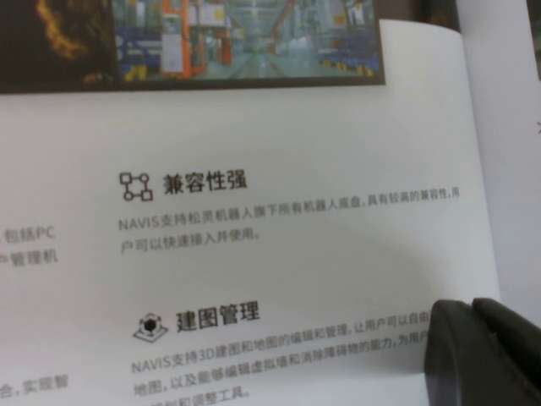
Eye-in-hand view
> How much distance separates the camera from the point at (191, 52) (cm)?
10.7
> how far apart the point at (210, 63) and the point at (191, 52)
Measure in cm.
0.4
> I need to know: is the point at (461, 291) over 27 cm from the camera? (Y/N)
N.
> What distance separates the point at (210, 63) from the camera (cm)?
10.8
